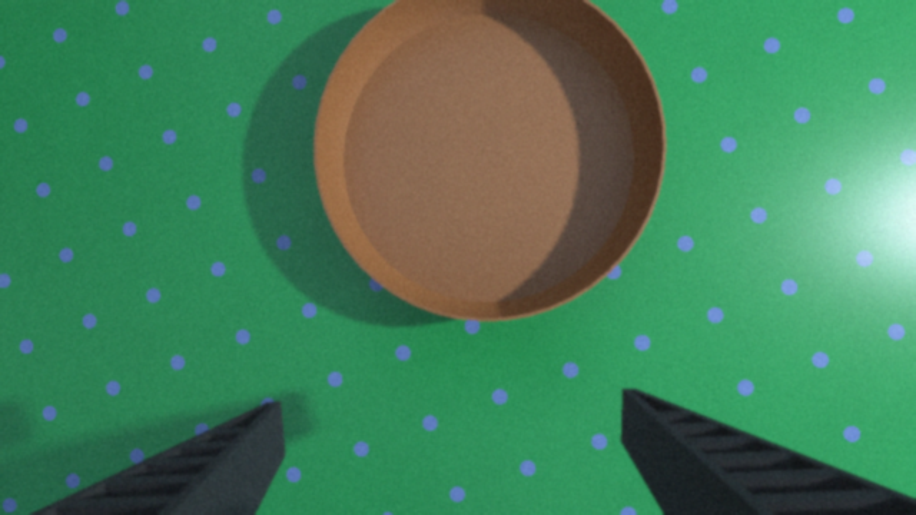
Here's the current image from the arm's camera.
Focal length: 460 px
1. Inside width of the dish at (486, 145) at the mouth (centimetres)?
12.3
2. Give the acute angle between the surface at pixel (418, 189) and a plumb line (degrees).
90
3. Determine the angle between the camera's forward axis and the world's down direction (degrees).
4
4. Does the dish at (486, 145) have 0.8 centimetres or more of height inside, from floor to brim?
yes
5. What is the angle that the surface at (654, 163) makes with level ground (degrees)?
82
